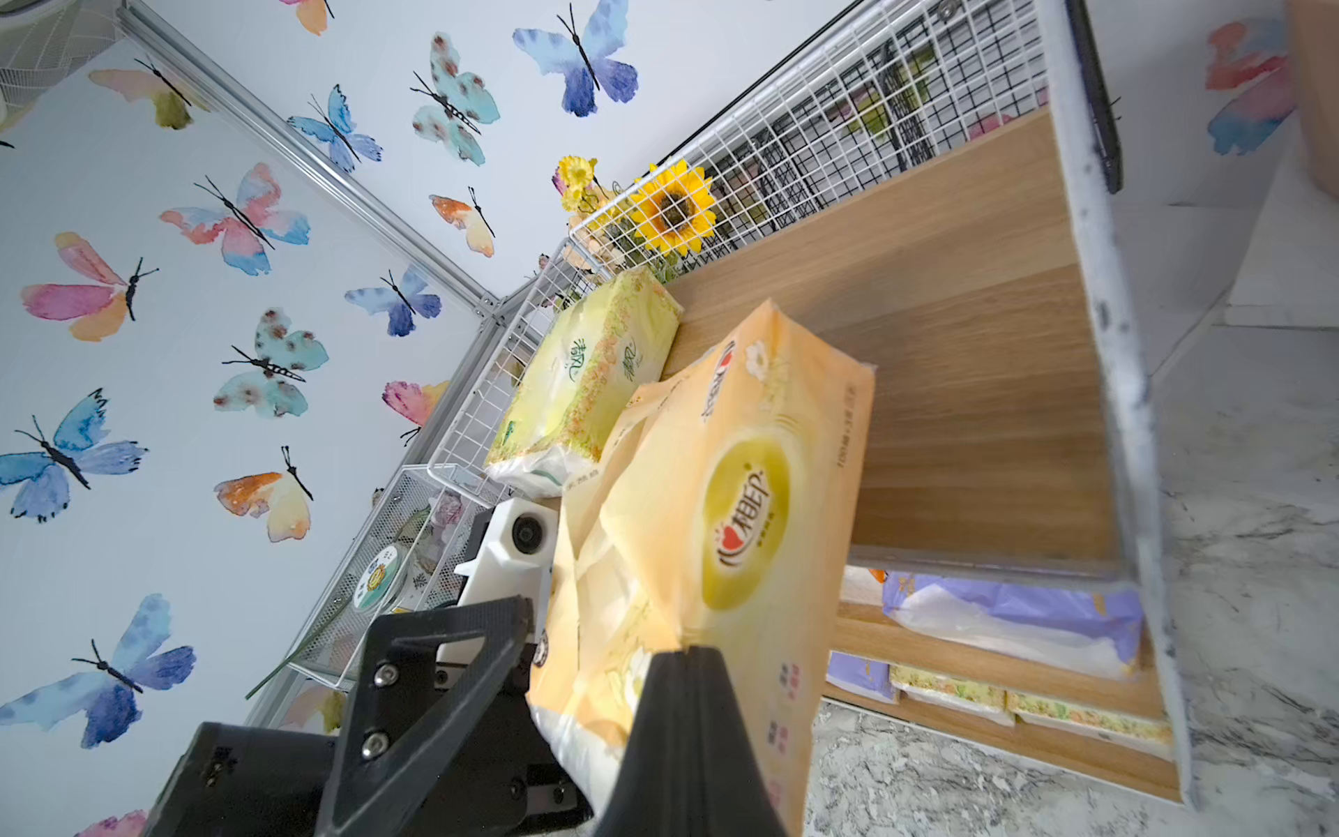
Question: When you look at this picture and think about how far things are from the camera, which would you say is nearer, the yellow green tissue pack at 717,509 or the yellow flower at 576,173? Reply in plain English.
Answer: Comparing the yellow green tissue pack at 717,509 and the yellow flower at 576,173, the smaller distance from the camera belongs to the yellow green tissue pack.

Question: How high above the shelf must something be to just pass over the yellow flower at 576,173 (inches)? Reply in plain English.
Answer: Measured up from the shelf, the highest point of the yellow flower at 576,173 is at 3.5 inches.

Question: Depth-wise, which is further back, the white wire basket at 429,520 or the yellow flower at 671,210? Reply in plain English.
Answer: Of the white wire basket at 429,520 and the yellow flower at 671,210, the one farther from the camera is the white wire basket.

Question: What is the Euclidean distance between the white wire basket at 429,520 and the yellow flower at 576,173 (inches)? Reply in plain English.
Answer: Going straight from the white wire basket at 429,520 to the yellow flower at 576,173 covers 19.9 inches.

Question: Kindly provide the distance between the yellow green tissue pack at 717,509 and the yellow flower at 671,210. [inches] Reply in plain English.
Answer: The segment joining the yellow green tissue pack at 717,509 and the yellow flower at 671,210 has a length of 13.9 inches.

